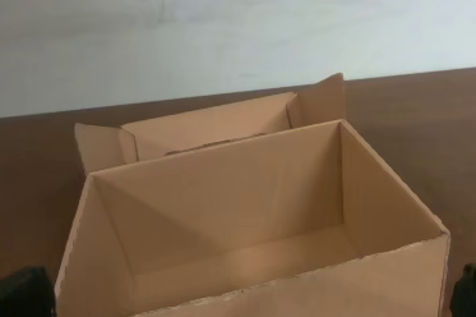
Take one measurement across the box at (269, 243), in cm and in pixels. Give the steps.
True span ≈ 19.7 cm
Opposite edges: (68, 243), (448, 243)
Span in pixels = 448 − 68 = 380 px
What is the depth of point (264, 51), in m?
0.605
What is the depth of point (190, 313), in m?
0.187
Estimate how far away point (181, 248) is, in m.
0.335
